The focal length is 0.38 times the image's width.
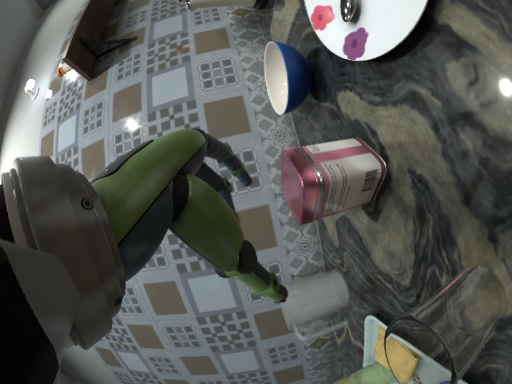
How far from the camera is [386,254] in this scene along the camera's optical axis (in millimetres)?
217

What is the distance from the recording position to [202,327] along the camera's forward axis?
457 mm

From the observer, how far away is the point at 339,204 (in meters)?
0.21

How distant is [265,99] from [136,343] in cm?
90.5

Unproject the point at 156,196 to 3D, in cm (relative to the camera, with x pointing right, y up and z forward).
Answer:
(-3.6, -0.2, 6.3)

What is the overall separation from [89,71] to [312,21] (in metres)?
0.73

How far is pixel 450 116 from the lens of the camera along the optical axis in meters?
0.09

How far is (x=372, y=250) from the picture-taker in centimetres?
25.2

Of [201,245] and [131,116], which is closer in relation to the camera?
[201,245]

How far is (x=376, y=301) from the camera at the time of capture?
244 mm

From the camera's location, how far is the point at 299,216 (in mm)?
216

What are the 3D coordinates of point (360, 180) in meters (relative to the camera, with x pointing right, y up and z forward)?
(0.117, 0.013, 0.193)

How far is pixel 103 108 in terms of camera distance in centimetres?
44.3

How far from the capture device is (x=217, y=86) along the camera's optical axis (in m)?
0.47

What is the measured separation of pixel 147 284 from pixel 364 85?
652 mm

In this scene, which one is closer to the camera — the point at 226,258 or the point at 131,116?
the point at 226,258

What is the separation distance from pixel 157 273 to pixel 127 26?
0.93 m

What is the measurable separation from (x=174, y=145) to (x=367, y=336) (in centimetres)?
41.7

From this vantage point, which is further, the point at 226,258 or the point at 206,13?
the point at 206,13

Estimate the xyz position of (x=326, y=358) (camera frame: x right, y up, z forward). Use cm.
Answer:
(25.8, -60.9, 48.5)

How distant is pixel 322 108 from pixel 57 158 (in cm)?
84.9

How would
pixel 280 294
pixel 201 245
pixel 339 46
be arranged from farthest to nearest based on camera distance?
pixel 339 46 → pixel 280 294 → pixel 201 245

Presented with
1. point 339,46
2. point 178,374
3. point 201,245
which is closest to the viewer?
point 201,245
